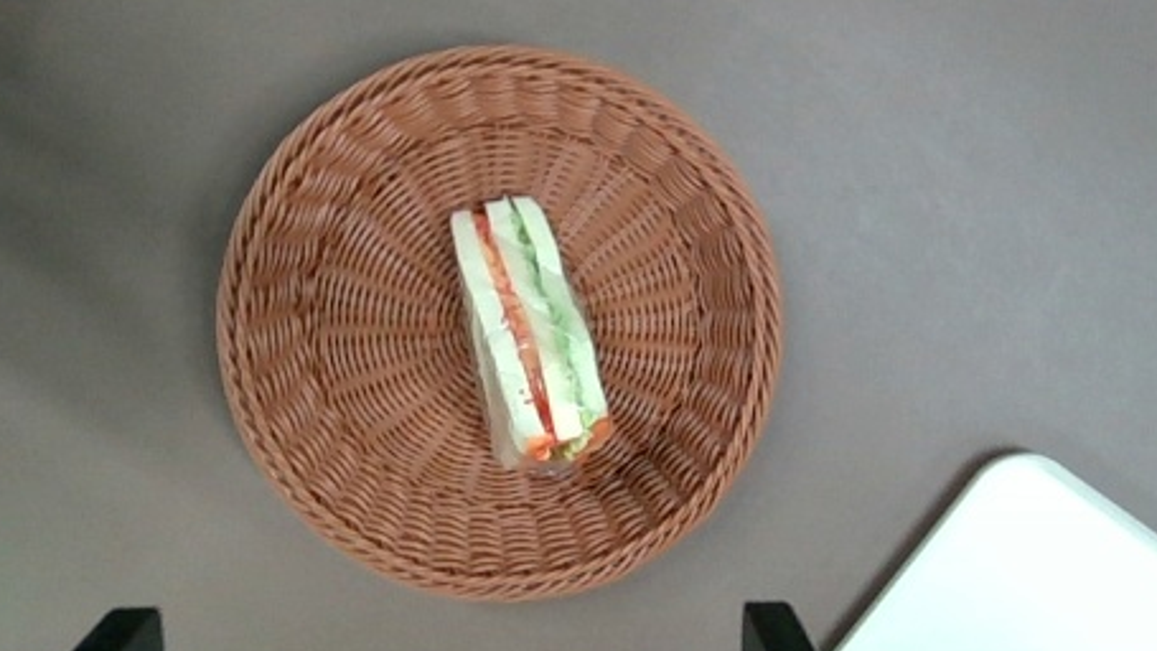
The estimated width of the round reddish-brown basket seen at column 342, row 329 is 29 cm.
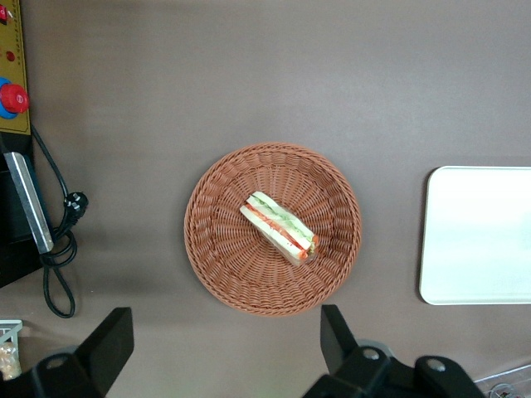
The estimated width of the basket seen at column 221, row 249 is 29 cm.
